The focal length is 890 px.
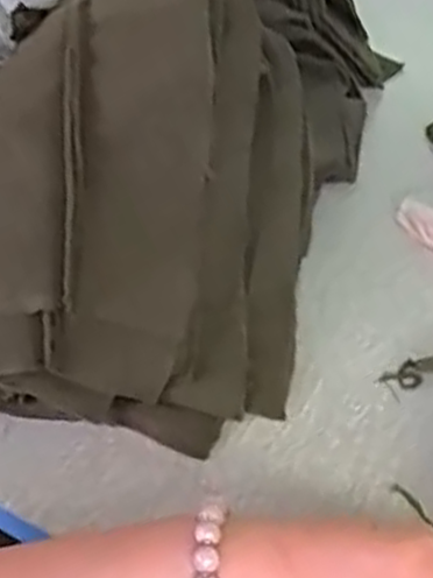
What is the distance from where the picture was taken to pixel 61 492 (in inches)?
17.40

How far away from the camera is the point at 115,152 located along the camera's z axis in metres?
0.456

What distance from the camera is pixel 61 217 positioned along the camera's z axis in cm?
43.4

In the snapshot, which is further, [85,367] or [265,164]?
[265,164]

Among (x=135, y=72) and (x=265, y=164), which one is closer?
(x=135, y=72)

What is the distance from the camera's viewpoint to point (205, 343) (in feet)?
1.555

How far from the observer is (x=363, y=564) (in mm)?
327

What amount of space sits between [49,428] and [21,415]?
0.68 inches

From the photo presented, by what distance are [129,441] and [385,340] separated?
0.166m

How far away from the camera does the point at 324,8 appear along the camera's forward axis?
2.066 ft

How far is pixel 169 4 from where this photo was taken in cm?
47.3

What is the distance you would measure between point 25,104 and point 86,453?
0.187 metres

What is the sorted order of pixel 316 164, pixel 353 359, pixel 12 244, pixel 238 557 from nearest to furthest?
pixel 238 557, pixel 12 244, pixel 353 359, pixel 316 164

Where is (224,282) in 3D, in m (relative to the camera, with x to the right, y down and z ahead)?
(0.004, -0.004, 0.483)

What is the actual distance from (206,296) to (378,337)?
0.381 feet

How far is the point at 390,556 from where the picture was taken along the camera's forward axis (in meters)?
0.325

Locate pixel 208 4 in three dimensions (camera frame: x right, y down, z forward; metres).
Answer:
(-0.004, -0.156, 0.485)

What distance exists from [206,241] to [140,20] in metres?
0.123

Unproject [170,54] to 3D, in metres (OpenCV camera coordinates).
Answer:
(-0.025, -0.124, 0.466)

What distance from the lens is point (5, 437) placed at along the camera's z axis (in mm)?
474

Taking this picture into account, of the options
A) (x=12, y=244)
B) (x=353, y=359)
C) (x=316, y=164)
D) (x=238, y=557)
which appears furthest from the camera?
(x=316, y=164)

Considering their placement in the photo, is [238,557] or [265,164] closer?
[238,557]

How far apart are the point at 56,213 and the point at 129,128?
0.204 feet
